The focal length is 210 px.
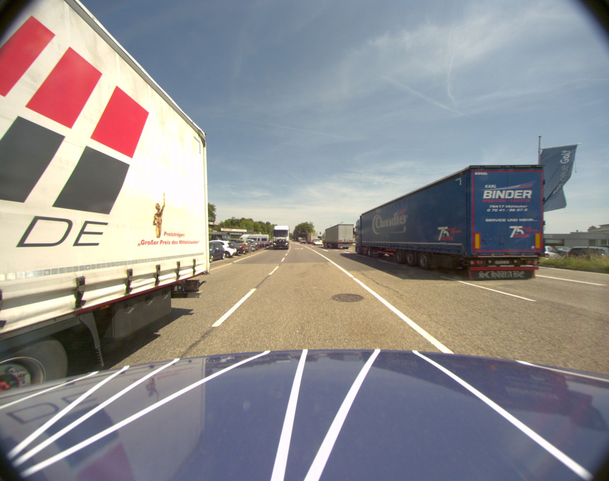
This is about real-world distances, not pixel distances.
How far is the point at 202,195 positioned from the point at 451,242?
8.77m

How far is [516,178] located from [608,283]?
13.4 ft

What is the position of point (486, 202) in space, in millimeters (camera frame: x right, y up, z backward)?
(5734, 1275, -6774)

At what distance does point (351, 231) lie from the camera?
34154 millimetres

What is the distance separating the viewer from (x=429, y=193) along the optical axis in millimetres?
9606

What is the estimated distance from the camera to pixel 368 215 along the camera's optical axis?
61.2 ft

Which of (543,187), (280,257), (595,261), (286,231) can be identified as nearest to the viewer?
(543,187)

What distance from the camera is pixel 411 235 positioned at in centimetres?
1128

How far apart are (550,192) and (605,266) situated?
19.5 ft

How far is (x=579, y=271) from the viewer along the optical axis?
8.64 m

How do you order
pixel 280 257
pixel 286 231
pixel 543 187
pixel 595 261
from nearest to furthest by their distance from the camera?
pixel 543 187, pixel 595 261, pixel 280 257, pixel 286 231

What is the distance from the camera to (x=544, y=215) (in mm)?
6794

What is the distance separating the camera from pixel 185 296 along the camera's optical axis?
4251 millimetres

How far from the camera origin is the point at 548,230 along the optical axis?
680 centimetres

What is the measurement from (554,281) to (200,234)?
1080 cm

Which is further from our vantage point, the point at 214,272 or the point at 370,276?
the point at 214,272

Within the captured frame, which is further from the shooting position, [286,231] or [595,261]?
[286,231]

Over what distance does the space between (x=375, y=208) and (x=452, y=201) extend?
879cm

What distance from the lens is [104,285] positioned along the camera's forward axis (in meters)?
2.40

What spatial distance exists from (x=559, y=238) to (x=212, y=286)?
38.8 ft

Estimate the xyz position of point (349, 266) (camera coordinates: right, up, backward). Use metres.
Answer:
(2.50, -1.32, -12.09)

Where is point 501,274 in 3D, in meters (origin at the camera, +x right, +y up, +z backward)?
(6.39, -1.03, -6.97)

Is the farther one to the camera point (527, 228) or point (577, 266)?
point (577, 266)
